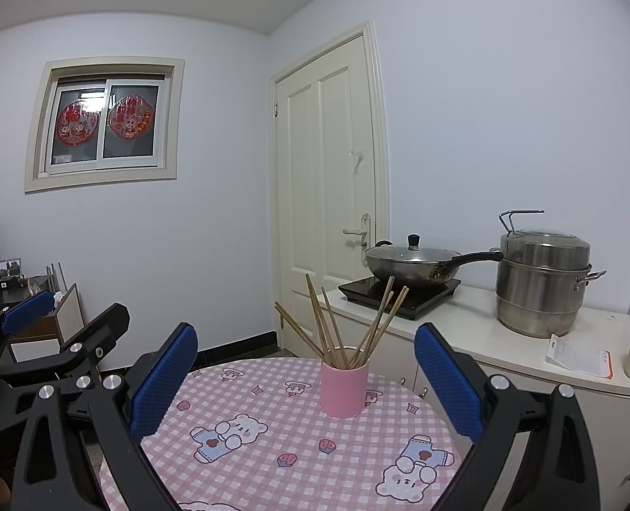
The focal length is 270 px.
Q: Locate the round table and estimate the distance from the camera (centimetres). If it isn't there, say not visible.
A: (x=271, y=481), 27 centimetres
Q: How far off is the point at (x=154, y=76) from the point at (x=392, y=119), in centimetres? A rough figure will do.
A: 157 centimetres
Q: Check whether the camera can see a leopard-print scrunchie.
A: no
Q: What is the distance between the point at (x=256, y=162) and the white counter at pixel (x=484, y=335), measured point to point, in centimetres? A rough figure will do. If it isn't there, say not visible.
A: 172 centimetres
